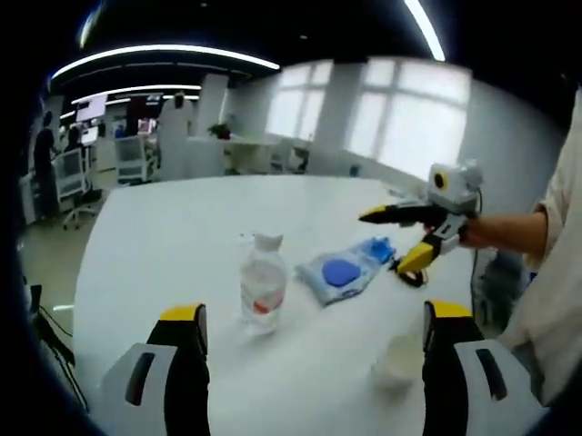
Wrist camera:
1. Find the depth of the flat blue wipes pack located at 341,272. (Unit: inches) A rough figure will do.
17
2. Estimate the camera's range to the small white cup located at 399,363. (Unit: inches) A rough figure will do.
7
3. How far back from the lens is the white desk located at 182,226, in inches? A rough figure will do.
18
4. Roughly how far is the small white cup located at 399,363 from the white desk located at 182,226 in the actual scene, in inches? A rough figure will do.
23
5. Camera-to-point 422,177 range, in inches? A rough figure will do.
85
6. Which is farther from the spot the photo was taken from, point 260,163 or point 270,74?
point 270,74
